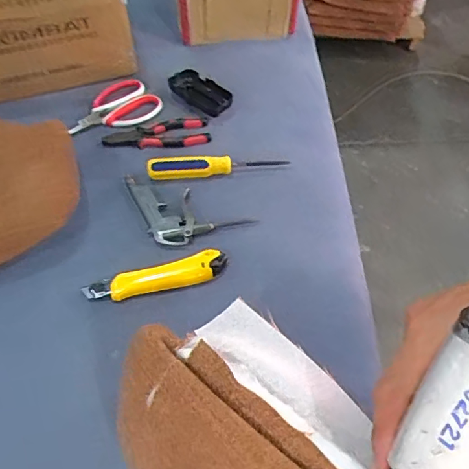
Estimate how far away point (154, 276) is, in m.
0.57
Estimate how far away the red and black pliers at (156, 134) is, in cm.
74.0
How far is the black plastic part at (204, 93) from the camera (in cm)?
79.4
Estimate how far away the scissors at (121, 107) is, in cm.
77.3
